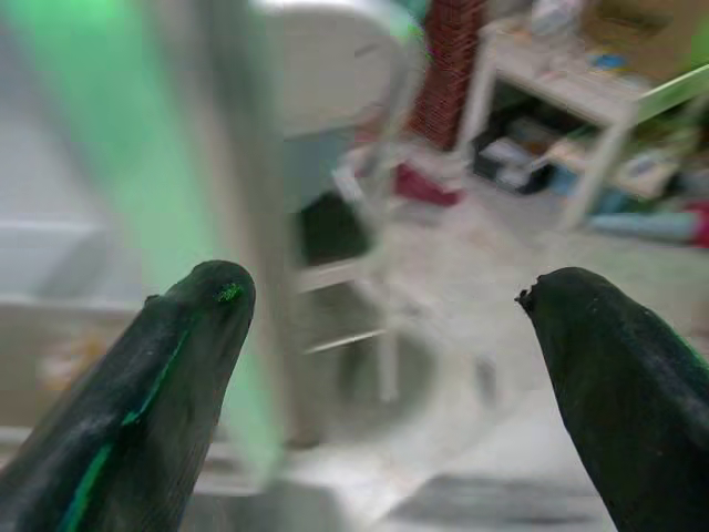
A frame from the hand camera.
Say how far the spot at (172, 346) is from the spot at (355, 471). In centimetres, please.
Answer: approx 85.3 cm
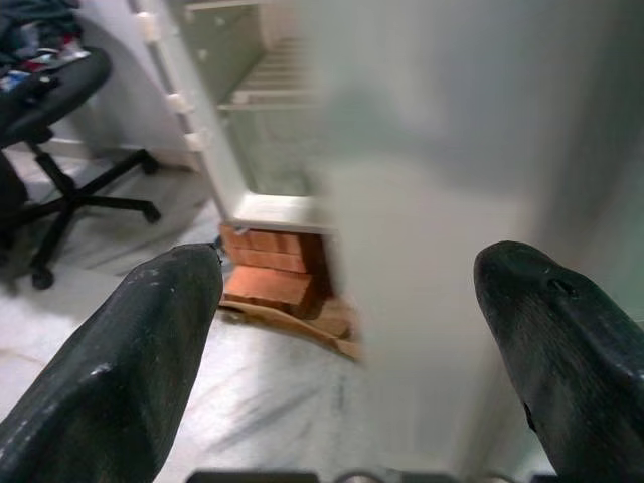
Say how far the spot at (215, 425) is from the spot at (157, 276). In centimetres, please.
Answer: approx 88.1 cm
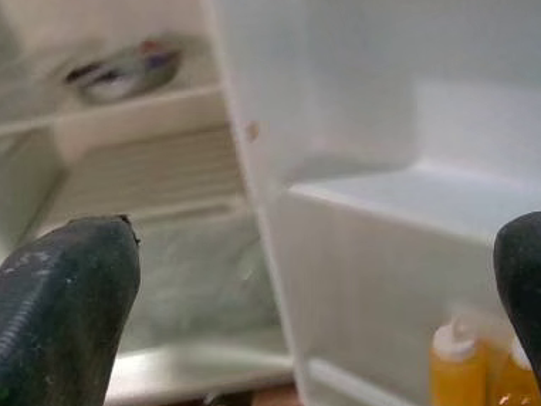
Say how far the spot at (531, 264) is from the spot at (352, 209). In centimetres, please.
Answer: approx 39.1 cm
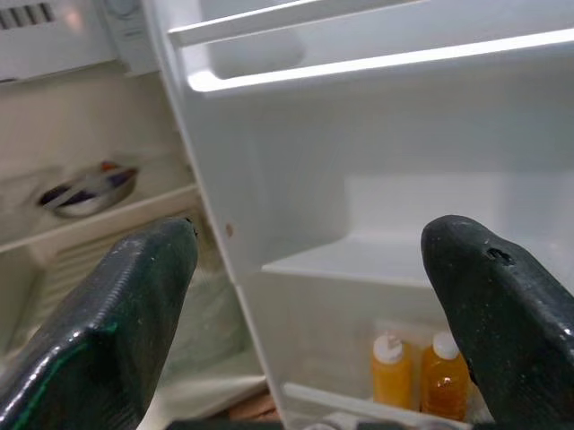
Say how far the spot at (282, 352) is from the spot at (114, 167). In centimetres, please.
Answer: approx 49.3 cm
